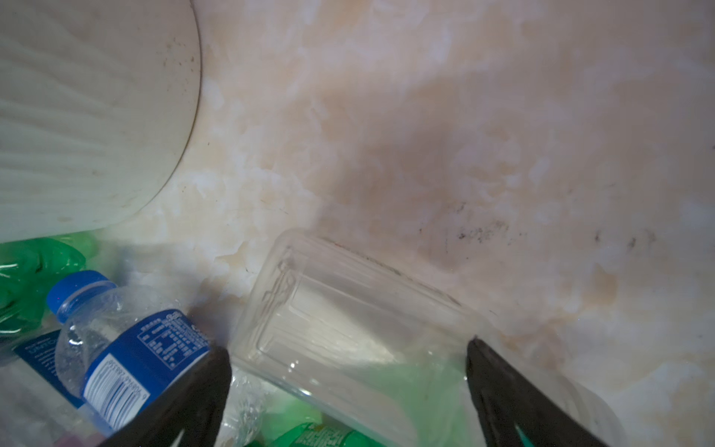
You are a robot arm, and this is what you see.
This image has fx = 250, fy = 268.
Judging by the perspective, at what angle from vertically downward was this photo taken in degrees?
Approximately 11°
